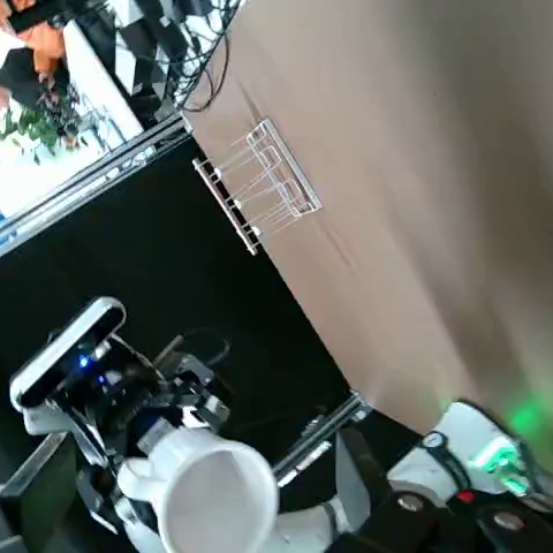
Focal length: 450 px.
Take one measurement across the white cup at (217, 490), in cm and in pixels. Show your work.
Physical span ≈ 12.4 cm
Endpoints: (121, 490), (277, 490)
Apparent span = 277 - 121 = 156 px
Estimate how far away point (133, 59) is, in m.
1.220
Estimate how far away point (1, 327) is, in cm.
133.7
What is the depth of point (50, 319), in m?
1.374
